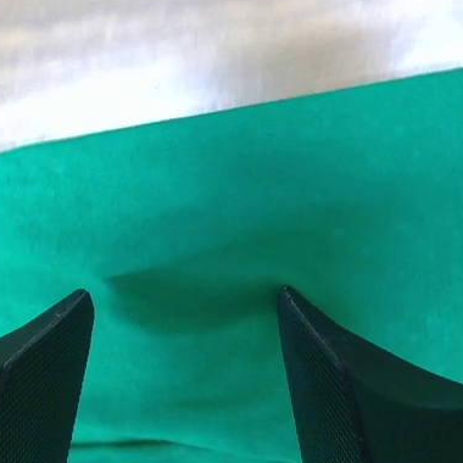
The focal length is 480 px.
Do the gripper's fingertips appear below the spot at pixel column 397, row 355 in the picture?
no

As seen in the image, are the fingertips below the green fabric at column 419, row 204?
yes

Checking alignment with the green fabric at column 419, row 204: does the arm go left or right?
right

